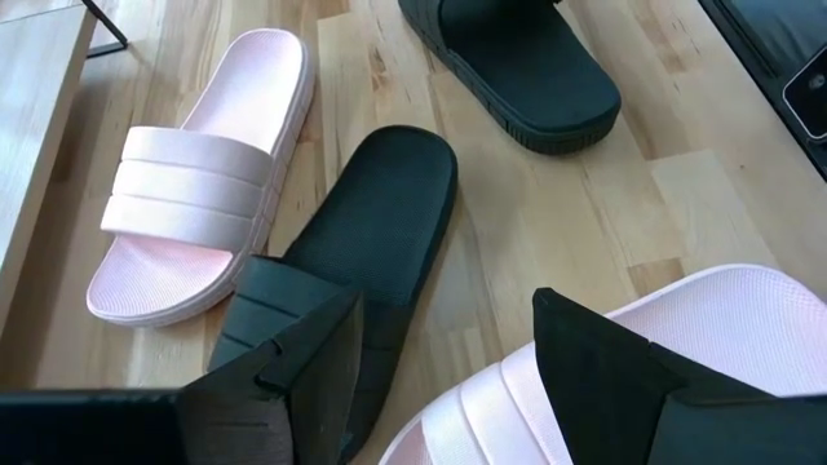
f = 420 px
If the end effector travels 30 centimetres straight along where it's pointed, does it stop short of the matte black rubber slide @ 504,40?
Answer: No.
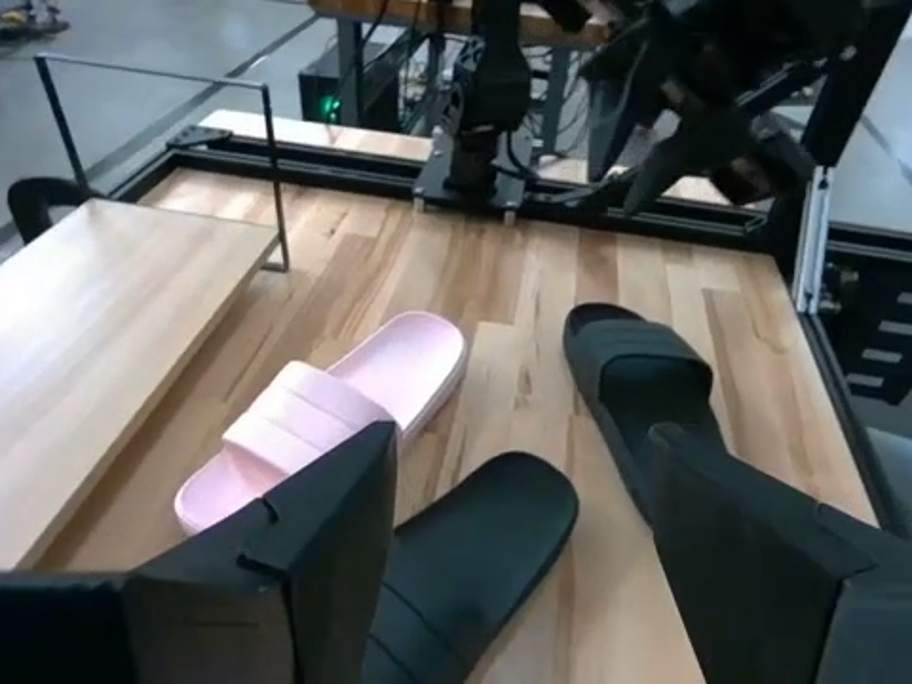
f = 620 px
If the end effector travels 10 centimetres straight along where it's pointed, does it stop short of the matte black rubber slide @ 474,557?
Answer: Yes.
